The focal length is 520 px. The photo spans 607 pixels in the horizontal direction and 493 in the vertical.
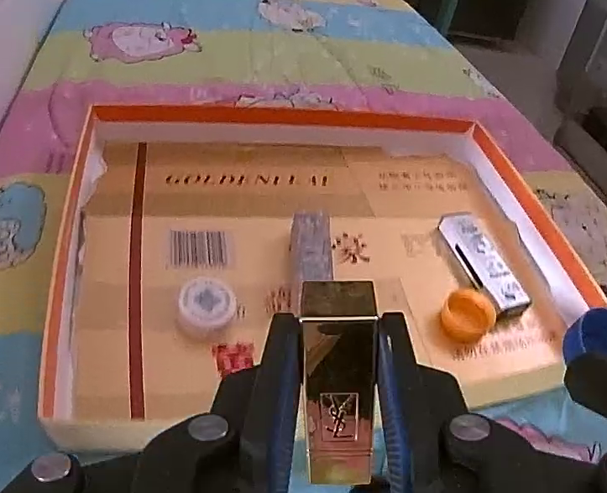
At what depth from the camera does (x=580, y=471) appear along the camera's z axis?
70mm

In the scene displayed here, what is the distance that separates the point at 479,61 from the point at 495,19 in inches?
12.16

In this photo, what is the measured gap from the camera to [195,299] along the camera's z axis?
0.247 meters

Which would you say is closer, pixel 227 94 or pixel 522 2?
pixel 227 94

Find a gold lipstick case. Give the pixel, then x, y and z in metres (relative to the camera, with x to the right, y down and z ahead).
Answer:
(339, 394), at (0.009, 0.037, 0.125)

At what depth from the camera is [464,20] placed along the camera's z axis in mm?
2063

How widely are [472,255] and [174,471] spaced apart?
264 mm

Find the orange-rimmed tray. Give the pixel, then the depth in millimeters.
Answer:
[66, 281], 237 millimeters

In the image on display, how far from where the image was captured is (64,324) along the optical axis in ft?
0.728

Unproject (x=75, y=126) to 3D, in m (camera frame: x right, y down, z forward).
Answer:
(-0.173, -0.087, 0.354)

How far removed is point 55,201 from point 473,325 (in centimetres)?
25.9

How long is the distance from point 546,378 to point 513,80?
1987 mm

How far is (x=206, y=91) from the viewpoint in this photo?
41.8 cm

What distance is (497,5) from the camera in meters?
2.043

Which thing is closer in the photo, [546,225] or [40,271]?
[40,271]

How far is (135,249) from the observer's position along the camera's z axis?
0.890 ft

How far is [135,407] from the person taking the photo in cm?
21.6

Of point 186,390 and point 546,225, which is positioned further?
point 546,225

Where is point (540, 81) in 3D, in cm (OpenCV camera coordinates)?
(102.2, -70.1, 197.8)
